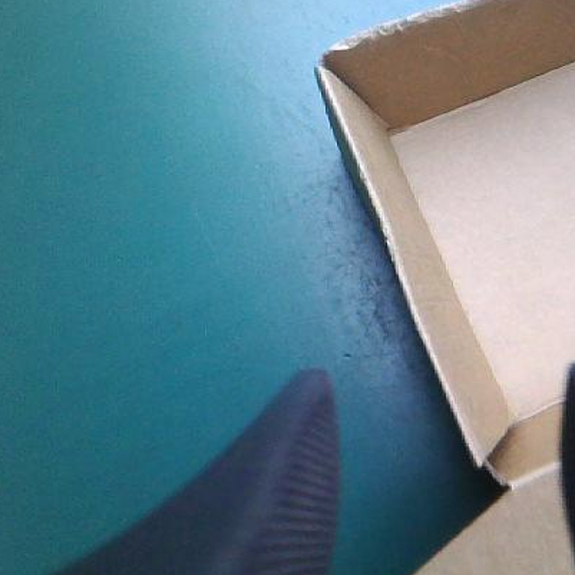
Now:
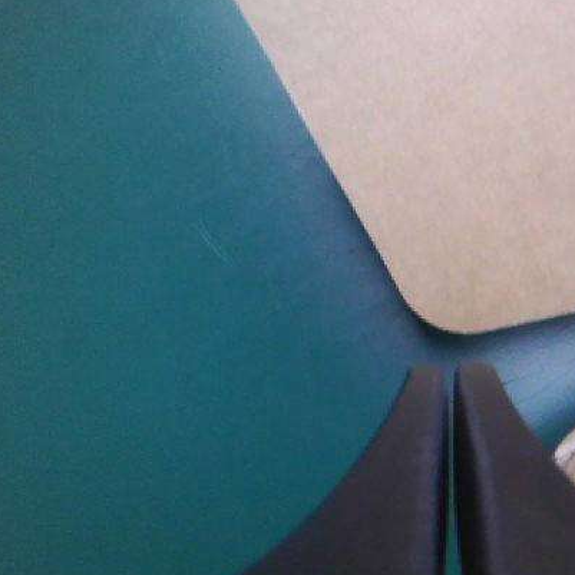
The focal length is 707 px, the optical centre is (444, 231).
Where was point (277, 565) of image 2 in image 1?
on the gripper
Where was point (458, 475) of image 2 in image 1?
on the gripper
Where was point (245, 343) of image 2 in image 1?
out of view
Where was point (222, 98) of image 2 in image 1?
out of view
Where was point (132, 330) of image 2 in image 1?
out of view
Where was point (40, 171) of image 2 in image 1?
out of view
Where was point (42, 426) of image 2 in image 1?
out of view
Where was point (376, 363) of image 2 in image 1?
out of view
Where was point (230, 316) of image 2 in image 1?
out of view
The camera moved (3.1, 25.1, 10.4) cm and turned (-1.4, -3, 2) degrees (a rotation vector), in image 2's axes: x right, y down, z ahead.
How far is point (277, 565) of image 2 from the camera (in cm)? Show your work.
Match in image 1: it moves with the camera, so can't triangulate
Estimated depth ≈ 6.5 cm
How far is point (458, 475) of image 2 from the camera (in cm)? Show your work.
Match in image 1: it moves with the camera, so can't triangulate
Estimated depth ≈ 10.2 cm
